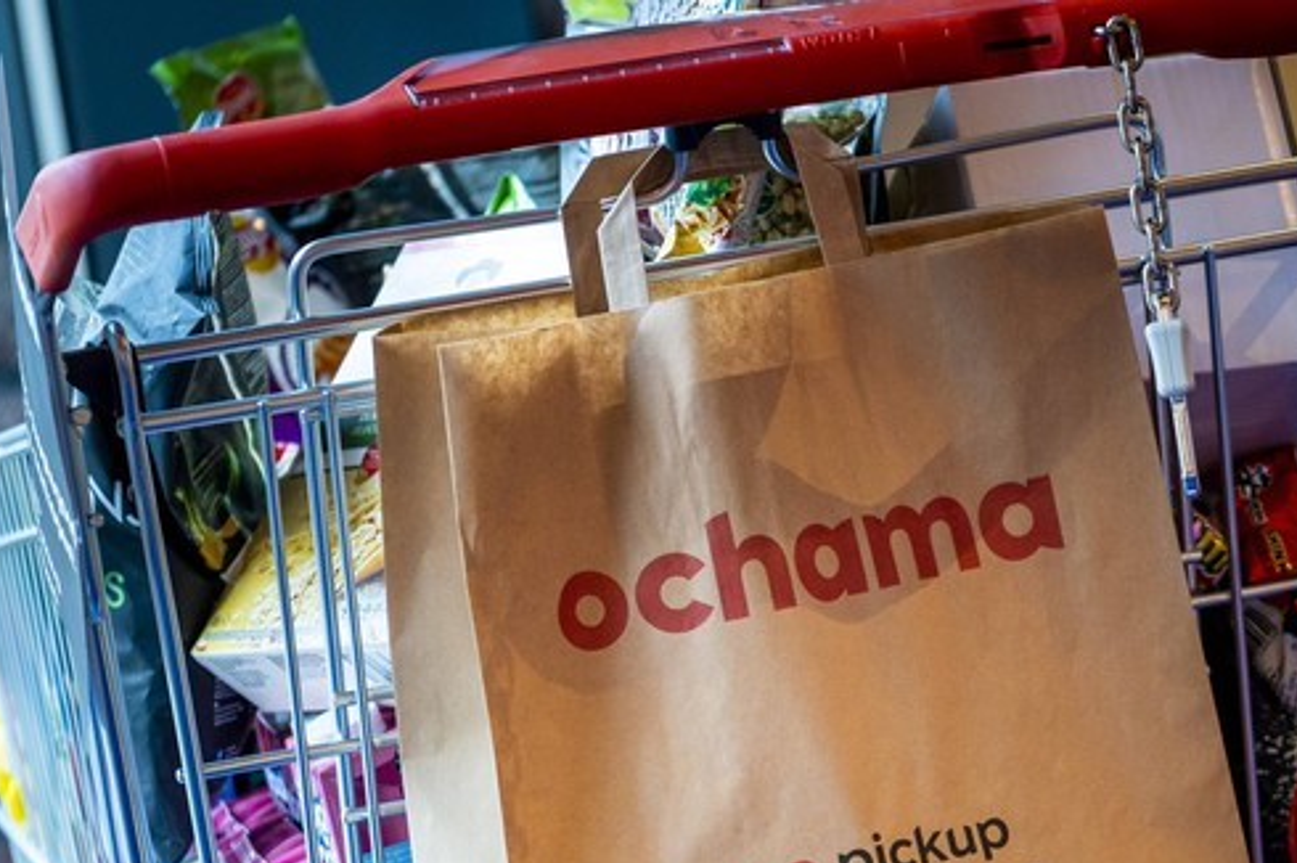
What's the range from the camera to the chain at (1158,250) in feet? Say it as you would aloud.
four feet

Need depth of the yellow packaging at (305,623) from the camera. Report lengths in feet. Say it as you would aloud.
four feet

